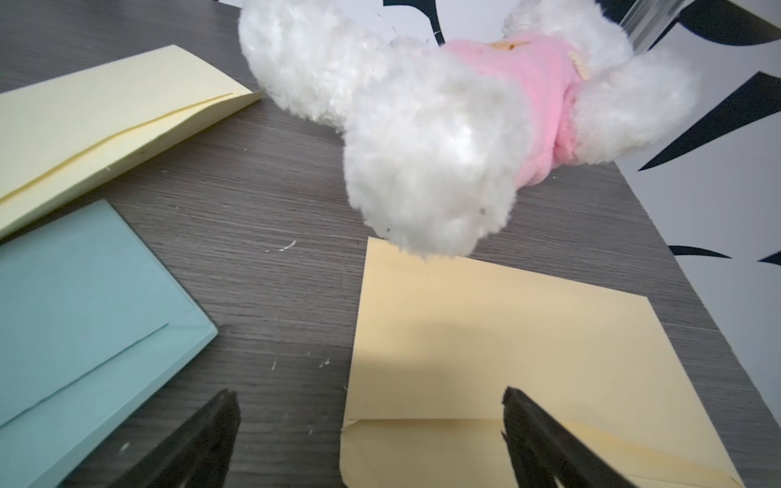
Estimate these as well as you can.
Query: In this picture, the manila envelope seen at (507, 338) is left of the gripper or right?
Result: right
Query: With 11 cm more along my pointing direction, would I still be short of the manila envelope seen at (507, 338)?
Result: no
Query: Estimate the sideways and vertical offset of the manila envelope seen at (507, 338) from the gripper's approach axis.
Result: 7.7 cm right, then 3.0 cm down
